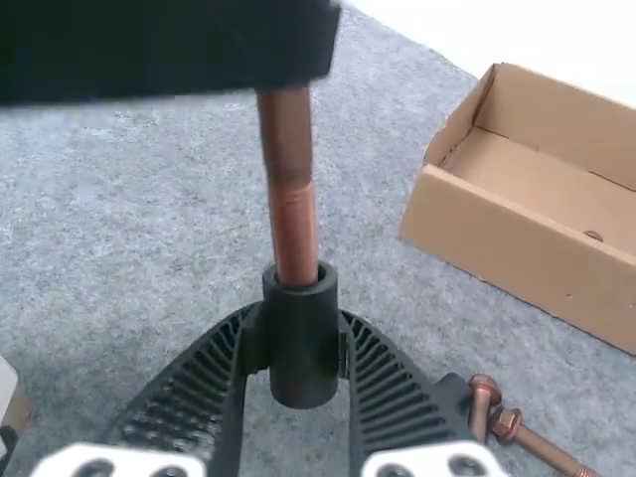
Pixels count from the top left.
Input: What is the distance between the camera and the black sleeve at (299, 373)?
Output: 120mm
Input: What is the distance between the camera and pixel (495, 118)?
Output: 424mm
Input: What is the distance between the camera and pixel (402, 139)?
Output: 412mm
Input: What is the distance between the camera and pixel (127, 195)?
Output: 323mm
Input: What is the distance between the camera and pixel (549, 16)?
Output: 432mm
